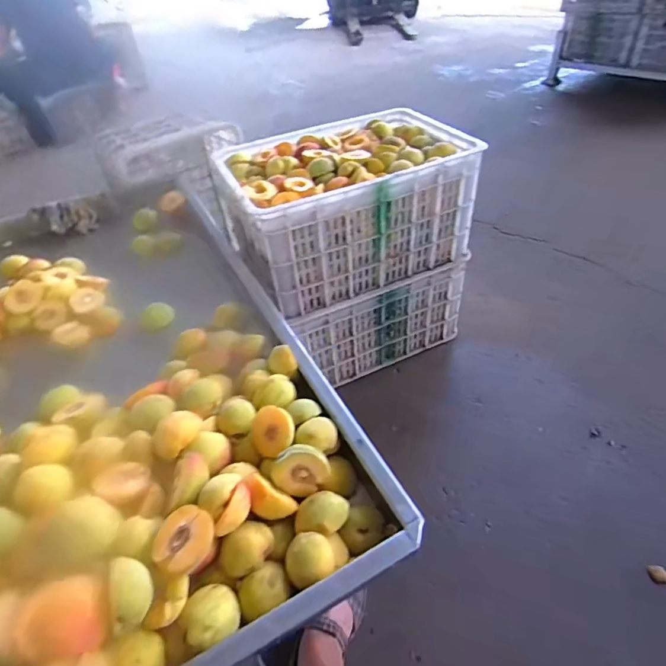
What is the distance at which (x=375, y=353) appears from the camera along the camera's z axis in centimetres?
121.6

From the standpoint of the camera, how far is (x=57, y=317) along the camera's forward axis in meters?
0.817

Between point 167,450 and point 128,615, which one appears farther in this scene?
point 167,450

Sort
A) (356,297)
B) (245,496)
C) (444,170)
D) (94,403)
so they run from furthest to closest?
(356,297) → (444,170) → (94,403) → (245,496)

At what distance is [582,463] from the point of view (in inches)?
41.64

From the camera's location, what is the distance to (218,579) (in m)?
0.447

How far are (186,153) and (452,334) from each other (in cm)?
107.7

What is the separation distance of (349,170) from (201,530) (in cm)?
76.2

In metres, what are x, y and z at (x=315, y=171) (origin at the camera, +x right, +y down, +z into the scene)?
(-0.038, -0.355, 0.962)

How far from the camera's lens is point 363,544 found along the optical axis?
0.468 metres

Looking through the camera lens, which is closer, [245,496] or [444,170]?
[245,496]

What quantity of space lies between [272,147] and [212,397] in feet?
2.296

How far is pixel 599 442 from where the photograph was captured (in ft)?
3.699

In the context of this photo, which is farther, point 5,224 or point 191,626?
point 5,224

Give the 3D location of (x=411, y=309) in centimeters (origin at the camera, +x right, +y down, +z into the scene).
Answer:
(21.1, -6.4, 117.3)

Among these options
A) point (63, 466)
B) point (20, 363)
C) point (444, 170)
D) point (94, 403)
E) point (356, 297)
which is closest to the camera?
point (63, 466)

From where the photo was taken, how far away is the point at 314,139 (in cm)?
107.3

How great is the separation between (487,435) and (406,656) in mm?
561

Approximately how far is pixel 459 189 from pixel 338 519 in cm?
79.0

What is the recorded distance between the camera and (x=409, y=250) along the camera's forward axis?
3.366 feet

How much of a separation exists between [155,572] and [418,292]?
0.891 metres

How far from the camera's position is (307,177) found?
3.107 feet

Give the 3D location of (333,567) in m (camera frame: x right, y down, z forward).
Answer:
(0.000, 0.234, 0.436)
